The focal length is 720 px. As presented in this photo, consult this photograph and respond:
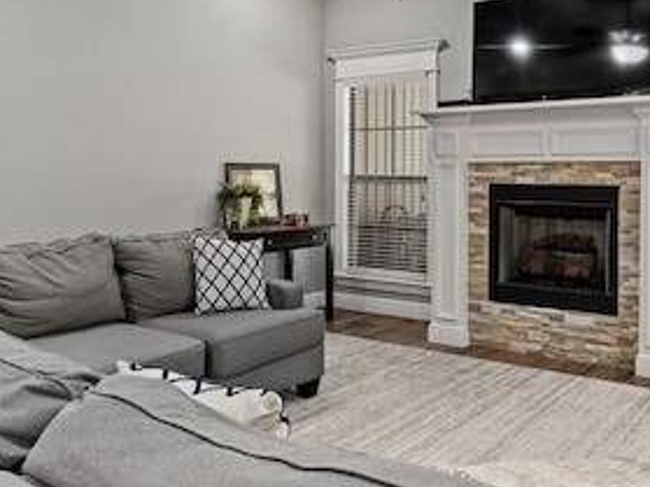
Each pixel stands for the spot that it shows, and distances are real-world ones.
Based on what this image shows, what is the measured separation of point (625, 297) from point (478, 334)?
107cm

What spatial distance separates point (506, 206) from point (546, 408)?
171 centimetres

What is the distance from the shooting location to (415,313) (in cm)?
605

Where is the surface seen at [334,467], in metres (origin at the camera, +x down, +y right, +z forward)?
(0.27, 0.01, 0.89)

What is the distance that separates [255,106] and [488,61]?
1.87 meters

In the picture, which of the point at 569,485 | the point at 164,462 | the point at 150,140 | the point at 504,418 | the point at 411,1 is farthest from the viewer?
the point at 411,1

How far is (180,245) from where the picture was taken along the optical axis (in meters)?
3.96

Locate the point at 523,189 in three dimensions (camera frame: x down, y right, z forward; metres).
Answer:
(-0.38, 1.39, 4.91)

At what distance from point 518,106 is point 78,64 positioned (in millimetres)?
2852

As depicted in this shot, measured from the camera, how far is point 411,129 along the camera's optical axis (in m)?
6.00

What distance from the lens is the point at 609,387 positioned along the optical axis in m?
4.09

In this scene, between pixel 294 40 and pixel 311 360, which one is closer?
pixel 311 360

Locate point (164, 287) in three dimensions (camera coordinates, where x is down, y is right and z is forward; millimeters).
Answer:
(215, -817, 3778)

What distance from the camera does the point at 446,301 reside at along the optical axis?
5.24m

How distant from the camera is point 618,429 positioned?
3452mm

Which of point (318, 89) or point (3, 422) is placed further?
point (318, 89)

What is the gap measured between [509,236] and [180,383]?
3.89 metres

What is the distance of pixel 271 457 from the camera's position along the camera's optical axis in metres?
0.95

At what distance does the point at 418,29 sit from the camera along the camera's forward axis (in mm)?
5794

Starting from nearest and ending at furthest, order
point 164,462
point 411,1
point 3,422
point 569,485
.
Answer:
point 164,462, point 3,422, point 569,485, point 411,1

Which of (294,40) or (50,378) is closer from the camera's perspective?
(50,378)

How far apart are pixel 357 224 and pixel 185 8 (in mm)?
2397

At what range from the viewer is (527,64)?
490cm
